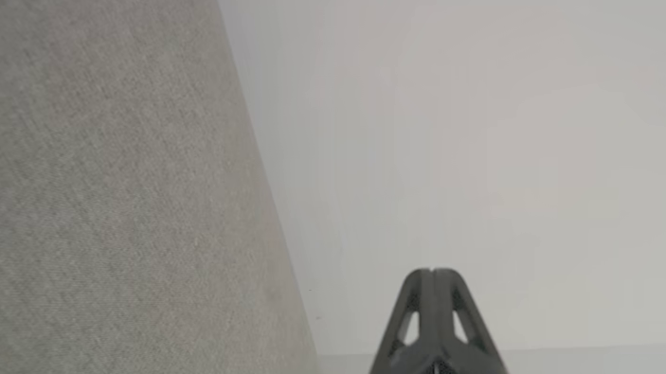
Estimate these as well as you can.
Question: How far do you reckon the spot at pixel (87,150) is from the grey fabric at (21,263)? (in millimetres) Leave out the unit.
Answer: 52

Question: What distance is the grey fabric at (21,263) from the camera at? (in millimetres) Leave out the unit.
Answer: 176

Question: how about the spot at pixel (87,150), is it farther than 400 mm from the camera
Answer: no

